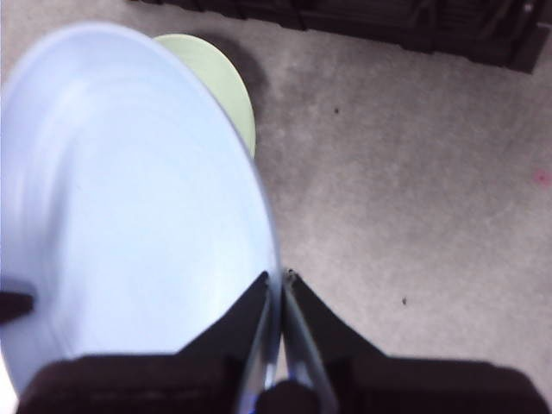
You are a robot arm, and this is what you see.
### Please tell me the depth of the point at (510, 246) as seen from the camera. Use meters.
0.283 m.

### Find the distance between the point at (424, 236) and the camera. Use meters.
0.307 m.

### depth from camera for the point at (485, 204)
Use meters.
0.289 m.

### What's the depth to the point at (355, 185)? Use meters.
0.329 m.

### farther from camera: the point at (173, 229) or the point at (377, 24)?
The point at (377, 24).

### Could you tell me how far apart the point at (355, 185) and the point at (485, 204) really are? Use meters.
0.098 m.

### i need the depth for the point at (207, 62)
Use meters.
0.364 m.

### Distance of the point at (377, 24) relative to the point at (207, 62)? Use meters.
0.158 m.

